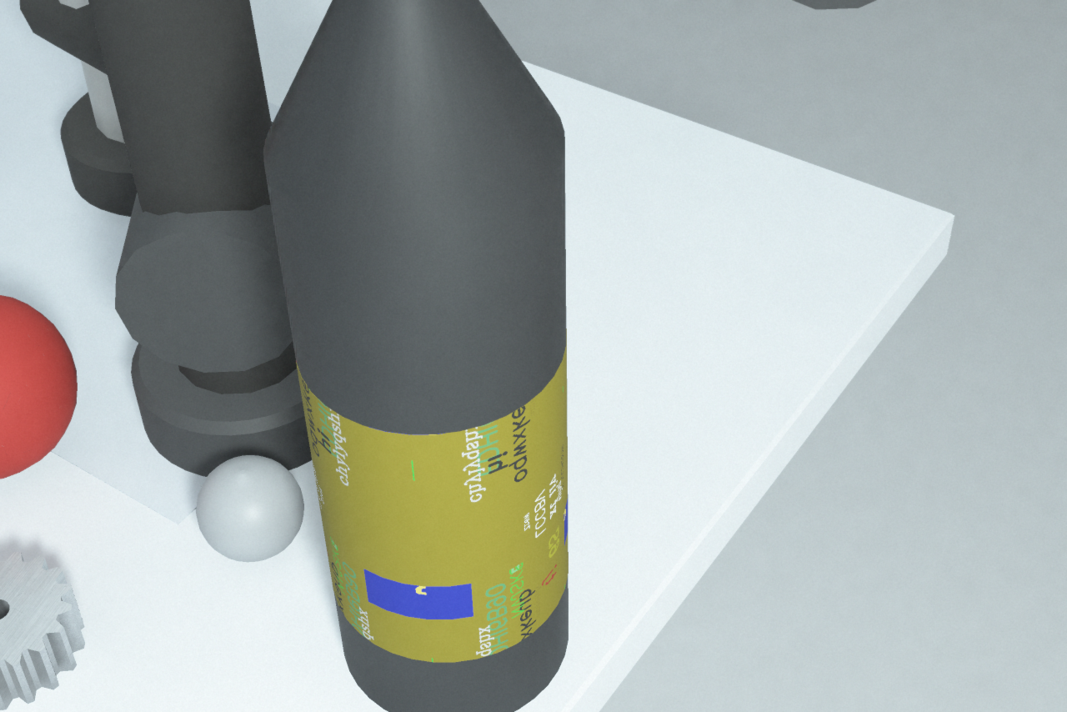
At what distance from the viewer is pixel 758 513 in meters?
1.621

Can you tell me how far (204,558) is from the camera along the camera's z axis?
2.174ft

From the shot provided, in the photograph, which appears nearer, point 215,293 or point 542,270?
point 542,270

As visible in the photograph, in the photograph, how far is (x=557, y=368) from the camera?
51.4cm

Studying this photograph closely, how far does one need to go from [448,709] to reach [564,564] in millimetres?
69

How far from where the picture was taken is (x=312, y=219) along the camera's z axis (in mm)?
450

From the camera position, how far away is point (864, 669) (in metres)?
1.480

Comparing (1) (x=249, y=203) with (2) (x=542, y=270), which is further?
(1) (x=249, y=203)

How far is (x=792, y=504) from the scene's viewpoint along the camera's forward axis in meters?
1.628

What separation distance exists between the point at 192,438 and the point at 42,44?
1.241 feet

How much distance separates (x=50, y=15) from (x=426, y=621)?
385 mm

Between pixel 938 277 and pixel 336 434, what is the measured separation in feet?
4.829

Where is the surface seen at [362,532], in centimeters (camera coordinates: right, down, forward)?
(-5.7, 5.8, 53.7)

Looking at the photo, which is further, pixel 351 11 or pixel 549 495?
pixel 549 495

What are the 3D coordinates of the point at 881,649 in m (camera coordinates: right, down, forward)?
(0.320, 0.270, 1.496)

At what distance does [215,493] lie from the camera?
0.636 metres

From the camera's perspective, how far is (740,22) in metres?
2.290
